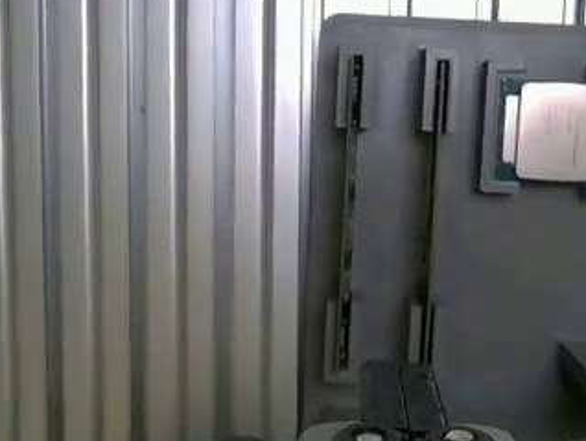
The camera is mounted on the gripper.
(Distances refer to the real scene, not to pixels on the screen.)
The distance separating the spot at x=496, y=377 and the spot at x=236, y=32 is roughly 198 millimetres.
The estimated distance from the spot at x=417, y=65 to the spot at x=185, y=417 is 198 millimetres.
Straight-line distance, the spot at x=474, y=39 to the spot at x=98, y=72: 171 millimetres.
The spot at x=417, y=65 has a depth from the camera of 317 millimetres.
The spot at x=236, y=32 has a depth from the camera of 328 millimetres.
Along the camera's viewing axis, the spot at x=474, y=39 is 314 millimetres out.
